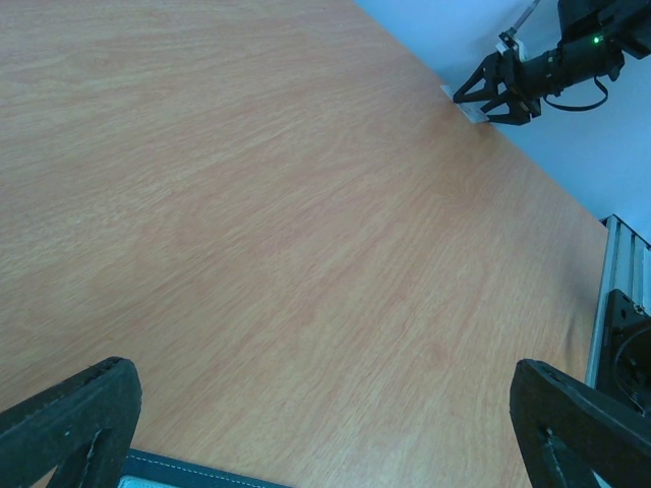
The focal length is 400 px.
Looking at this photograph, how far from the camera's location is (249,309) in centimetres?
27.6

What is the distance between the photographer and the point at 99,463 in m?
0.08

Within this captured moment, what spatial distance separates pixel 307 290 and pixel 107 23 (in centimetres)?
32.1

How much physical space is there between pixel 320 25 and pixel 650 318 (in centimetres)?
55.2

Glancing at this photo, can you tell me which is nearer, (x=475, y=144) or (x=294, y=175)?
(x=294, y=175)

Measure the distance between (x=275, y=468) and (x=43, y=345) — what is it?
5.66 inches

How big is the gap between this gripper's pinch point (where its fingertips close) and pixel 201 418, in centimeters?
16.1

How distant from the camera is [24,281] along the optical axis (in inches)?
8.82

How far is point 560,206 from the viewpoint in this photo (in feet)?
1.95

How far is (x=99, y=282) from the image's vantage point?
0.792 ft

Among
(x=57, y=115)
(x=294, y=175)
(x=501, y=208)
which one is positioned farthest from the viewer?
(x=501, y=208)

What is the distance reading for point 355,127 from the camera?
0.46 m

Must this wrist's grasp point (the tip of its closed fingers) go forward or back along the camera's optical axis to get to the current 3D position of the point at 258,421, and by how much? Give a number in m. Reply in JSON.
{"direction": "forward", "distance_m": 0.142}

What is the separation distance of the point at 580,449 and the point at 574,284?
49.4 cm

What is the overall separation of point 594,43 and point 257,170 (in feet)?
1.41

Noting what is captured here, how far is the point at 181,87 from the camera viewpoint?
37.2cm

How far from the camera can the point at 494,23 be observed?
611 millimetres

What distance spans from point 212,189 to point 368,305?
15.7cm

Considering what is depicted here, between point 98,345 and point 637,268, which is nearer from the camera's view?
point 98,345

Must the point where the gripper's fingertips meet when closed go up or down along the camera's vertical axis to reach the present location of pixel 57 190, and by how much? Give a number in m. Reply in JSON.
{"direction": "up", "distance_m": 0.067}

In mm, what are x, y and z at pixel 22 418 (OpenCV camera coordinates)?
(-49, 29, 65)

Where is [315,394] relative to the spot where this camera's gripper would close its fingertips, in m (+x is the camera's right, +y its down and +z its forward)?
(-0.005, 0.068, 0.166)

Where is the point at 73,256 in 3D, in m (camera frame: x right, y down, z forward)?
(-0.153, 0.010, 0.243)

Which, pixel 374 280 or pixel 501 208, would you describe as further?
pixel 501 208

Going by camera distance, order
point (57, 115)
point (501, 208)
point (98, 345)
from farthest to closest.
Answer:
point (501, 208) → point (57, 115) → point (98, 345)

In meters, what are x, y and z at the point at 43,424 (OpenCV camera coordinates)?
(-0.045, 0.030, 0.064)

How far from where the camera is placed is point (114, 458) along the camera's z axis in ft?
0.27
